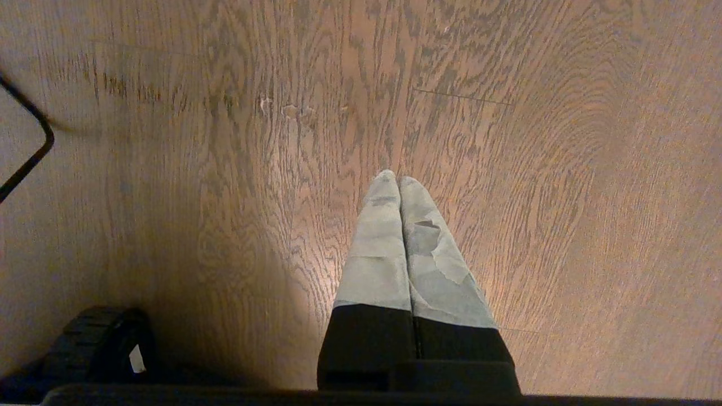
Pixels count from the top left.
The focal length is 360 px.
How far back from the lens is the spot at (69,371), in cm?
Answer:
42.5
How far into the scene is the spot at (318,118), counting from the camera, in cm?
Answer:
47.5
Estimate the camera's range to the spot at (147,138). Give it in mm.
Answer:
480
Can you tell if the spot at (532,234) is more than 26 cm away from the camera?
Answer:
Yes
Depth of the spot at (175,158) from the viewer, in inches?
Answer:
19.3
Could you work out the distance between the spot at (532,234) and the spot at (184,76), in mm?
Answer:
529
